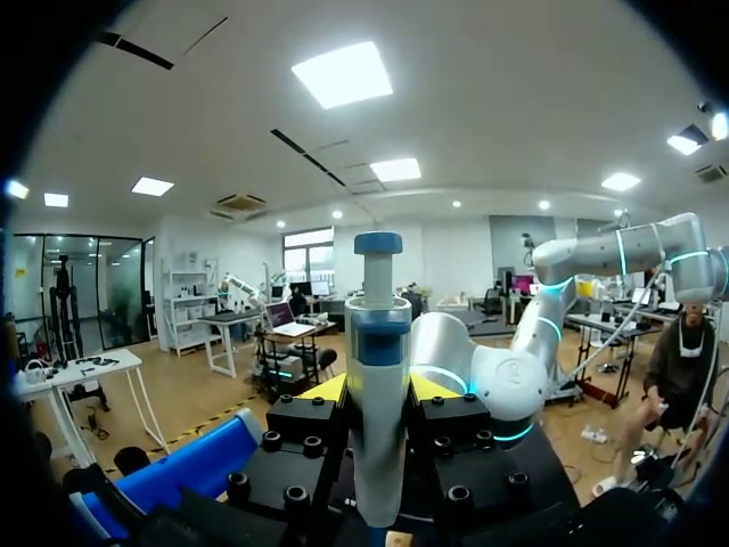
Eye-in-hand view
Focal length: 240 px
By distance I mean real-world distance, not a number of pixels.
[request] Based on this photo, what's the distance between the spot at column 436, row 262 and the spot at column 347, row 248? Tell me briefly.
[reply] I'd say 2.11 metres.
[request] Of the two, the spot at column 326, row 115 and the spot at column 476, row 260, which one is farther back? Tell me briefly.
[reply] The spot at column 476, row 260 is further away.
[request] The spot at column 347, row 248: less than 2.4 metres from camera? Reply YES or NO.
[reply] NO
